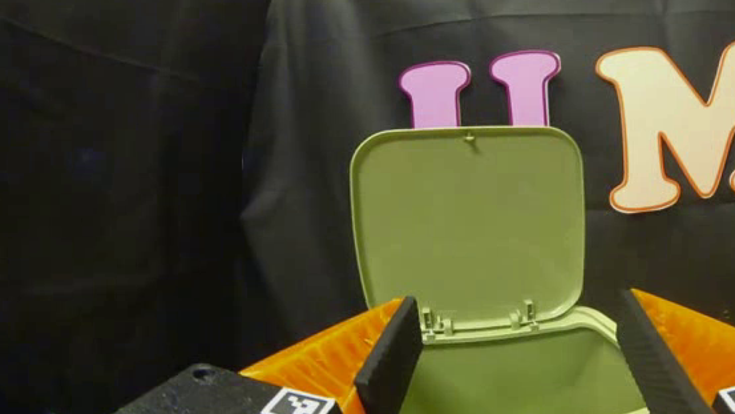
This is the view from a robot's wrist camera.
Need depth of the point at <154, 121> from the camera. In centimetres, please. About 67.0 centimetres from the camera.
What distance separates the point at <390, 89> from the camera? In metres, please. 0.761 metres, roughly.
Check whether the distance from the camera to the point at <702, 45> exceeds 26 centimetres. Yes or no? yes
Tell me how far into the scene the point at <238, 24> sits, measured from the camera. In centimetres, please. 79.1 centimetres or so.
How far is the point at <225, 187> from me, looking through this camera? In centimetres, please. Looks like 85.5 centimetres.
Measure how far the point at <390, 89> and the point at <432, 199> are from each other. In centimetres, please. It's about 49.1 centimetres.
